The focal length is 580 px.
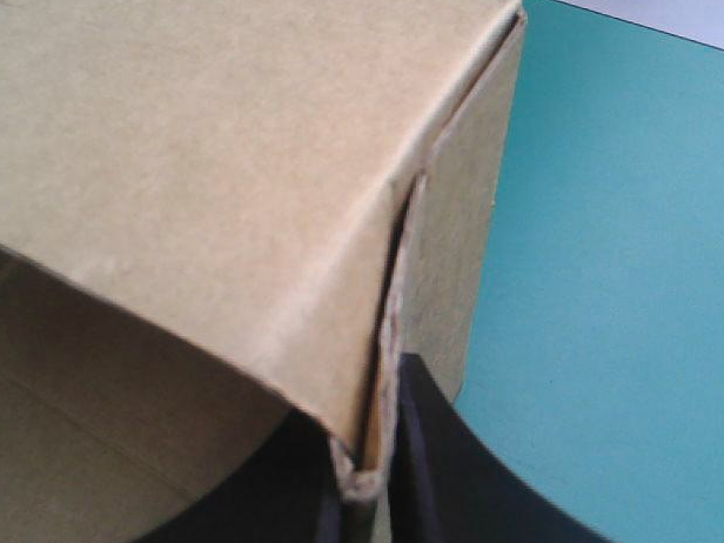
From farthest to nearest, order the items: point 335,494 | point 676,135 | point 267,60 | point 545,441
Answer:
point 676,135 > point 545,441 > point 267,60 > point 335,494

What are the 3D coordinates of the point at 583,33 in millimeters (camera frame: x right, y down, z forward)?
(155, -167, 402)

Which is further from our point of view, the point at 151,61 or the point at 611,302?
the point at 611,302

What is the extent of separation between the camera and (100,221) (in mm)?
80

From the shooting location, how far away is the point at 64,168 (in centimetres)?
8.7

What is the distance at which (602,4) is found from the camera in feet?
1.38

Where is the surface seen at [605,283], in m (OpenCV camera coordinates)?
(0.122, 0.006, 0.292)

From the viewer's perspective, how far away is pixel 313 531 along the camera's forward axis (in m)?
0.06

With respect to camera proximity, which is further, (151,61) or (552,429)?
(552,429)

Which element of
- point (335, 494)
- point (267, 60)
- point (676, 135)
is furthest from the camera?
point (676, 135)

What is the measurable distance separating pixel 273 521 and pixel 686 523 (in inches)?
8.92

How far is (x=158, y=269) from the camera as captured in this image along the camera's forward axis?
0.07 m

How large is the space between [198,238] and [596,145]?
0.32 m

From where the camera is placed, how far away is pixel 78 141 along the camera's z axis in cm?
9.0

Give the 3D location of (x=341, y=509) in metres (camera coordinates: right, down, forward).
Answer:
(-0.003, 0.031, 0.078)

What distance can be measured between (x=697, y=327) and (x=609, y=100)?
0.16 meters

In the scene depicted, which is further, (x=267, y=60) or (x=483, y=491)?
(x=267, y=60)

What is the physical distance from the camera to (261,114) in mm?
94

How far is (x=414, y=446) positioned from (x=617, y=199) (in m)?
0.28

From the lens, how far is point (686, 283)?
0.29 meters

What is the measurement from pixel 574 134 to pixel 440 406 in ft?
0.97

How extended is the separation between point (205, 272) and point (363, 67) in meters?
0.05

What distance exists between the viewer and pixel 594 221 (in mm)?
314
